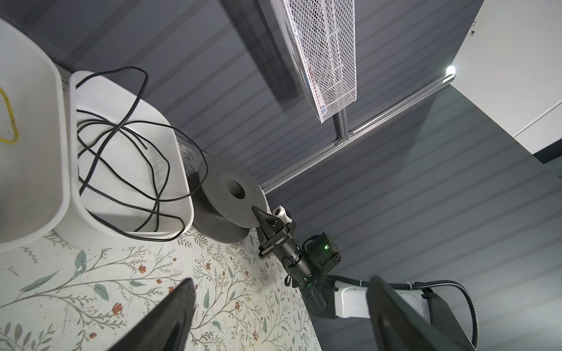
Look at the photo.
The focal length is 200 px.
<question>Tell me the distance from the viewpoint to the dark grey perforated spool at (209, 222). Answer in a sentence.</question>
<answer>The depth is 44.5 cm.</answer>
<question>How far is the dark grey perforated spool at (209, 222) laterally from where the fingertips are? Reply in plain English.</question>
<answer>Roughly 15.7 cm left for the dark grey perforated spool at (209, 222).</answer>
